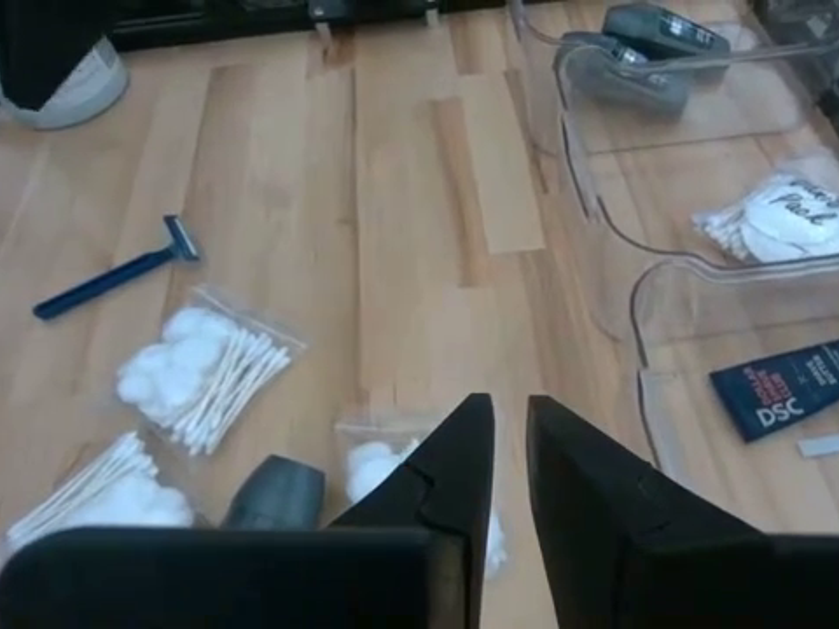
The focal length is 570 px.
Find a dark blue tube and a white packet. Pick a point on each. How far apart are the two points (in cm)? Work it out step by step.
Dark blue tube: at (782, 387), depth ≈ 32.7 cm
White packet: at (794, 221), depth ≈ 36.6 cm
Gap in the image plane ≈ 10.7 cm
Depth gap = 36.6 - 32.7 = 3.9 cm
Distance = sqrt(gap in the image plane^2 + depth gap^2) = sqrt(10.7^2 + 3.9^2) = 11.4 cm
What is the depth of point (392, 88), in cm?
50.8
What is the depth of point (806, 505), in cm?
30.5
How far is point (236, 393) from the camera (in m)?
0.34
